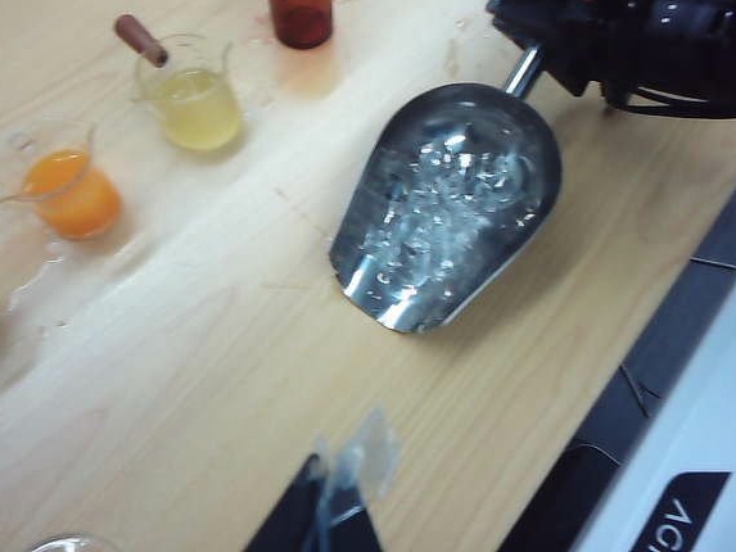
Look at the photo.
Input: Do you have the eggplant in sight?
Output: no
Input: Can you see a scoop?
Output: yes
